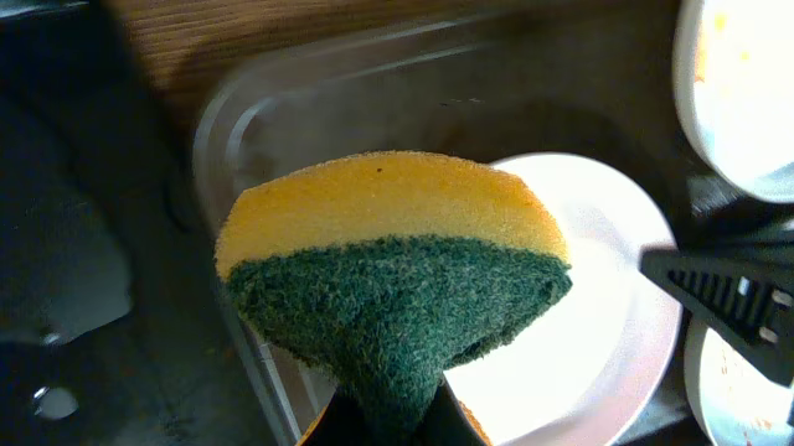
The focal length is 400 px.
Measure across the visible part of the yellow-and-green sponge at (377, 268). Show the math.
Real size ~ 5.0 cm
Opposite edges: (289, 351), (487, 166)
Size in pixels = sqrt((487 - 289)**2 + (351 - 166)**2) = 271 px
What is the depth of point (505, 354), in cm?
23.7
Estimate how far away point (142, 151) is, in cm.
17.6
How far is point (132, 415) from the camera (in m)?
0.202
